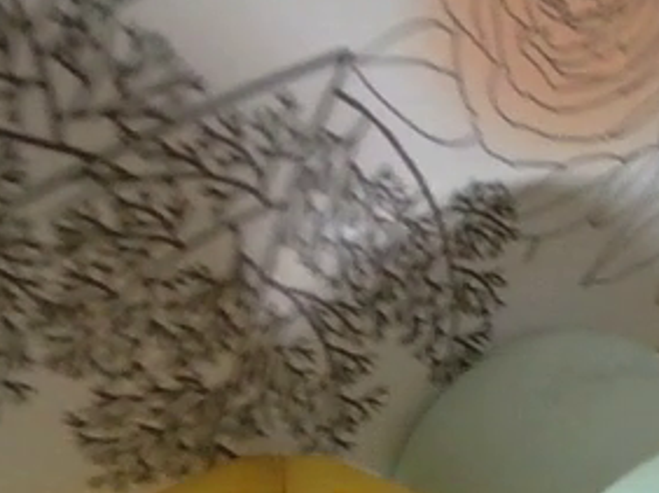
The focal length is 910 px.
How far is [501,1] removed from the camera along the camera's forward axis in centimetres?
8.4

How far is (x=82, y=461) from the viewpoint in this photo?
0.086 m

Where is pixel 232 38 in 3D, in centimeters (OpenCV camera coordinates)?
(-0.8, -1.7, 7.4)

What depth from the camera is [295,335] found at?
90 mm

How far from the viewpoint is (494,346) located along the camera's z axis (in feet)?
0.337

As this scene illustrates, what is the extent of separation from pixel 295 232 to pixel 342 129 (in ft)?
0.035

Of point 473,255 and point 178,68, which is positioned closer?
point 178,68

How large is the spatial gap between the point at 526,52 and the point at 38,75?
1.82 inches

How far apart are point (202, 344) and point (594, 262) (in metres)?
0.046

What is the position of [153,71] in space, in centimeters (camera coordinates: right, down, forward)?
(-1.4, -1.4, 7.3)

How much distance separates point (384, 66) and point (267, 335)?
28 mm

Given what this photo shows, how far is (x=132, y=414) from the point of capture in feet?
0.282

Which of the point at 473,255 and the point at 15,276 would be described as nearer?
the point at 15,276

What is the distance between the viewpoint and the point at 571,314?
4.17 inches

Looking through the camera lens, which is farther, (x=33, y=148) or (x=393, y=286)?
(x=393, y=286)

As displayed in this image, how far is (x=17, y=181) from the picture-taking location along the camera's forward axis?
0.235 feet

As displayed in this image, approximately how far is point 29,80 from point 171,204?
17mm

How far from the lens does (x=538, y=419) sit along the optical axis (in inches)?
3.61

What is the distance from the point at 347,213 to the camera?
8.7cm

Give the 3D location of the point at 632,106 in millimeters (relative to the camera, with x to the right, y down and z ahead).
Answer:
(32, -15, 97)
